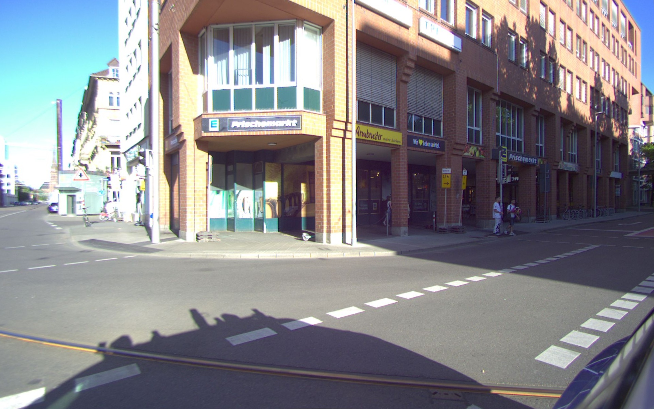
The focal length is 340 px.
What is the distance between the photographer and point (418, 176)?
1165 inches

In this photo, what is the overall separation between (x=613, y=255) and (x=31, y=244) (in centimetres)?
1895

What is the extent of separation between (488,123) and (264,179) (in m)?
12.8

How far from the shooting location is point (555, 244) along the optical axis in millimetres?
11989

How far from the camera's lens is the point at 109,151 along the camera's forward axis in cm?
4018

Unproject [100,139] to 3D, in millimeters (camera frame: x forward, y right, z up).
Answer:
(39306, -25780, 6843)

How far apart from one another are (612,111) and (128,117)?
42752 mm

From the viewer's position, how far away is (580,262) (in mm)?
8392

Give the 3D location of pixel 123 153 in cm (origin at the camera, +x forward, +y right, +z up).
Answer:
(2298, -1354, 310)

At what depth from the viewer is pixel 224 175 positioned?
1552 centimetres

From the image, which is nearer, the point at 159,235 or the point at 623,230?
the point at 159,235

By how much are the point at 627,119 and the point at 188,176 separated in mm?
46167

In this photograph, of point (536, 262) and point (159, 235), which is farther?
point (159, 235)

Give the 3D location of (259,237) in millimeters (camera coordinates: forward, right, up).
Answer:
(12965, -2439, -1346)

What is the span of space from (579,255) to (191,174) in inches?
498

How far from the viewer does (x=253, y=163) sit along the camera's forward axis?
15384mm

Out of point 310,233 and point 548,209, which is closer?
point 310,233

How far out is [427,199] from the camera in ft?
72.2

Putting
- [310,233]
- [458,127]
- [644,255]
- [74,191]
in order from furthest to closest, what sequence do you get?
[74,191] > [458,127] > [310,233] > [644,255]

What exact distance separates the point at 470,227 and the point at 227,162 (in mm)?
13010

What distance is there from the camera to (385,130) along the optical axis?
44.5 feet

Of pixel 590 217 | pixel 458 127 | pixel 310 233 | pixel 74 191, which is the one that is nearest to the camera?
pixel 310 233

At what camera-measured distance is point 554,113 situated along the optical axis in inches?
956
